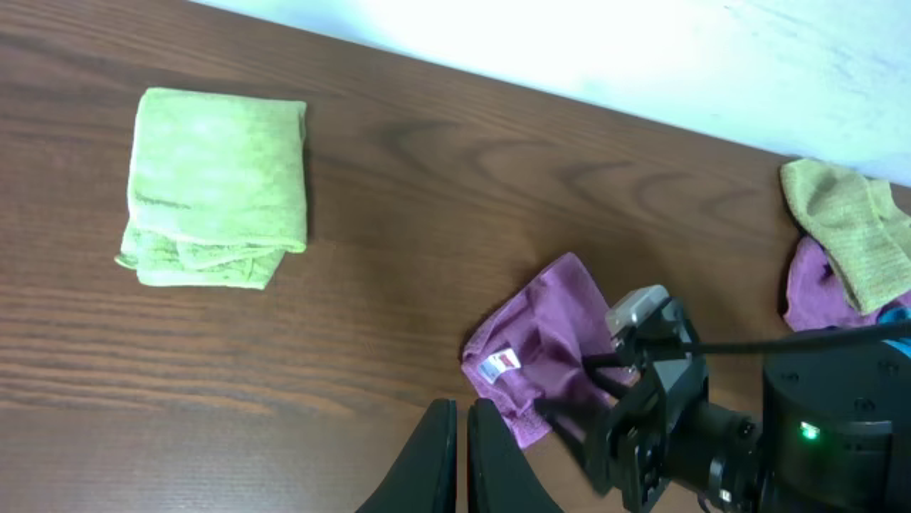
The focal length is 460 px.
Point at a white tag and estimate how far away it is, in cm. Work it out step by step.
Pixel: (501, 362)
Edges: (481, 375), (514, 356)
Size in pixels = sqrt((514 - 481)**2 + (375 - 356)**2) = 38 px
Physical size ~ 3.3 cm
Distance = focal length * physical size / size in pixels = 460 * 3.3 / 38 = 39.9 cm
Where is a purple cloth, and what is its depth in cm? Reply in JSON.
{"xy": [820, 308], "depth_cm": 56.3}
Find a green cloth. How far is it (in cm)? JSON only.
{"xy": [846, 211], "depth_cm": 58.7}
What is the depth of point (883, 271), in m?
0.565
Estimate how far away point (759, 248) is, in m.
0.578
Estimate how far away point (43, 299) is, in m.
0.323
